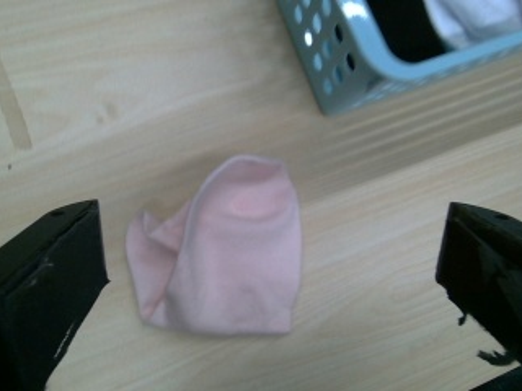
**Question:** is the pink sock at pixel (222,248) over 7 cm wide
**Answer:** Yep.

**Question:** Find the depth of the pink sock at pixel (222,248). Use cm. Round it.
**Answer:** ~19 cm.

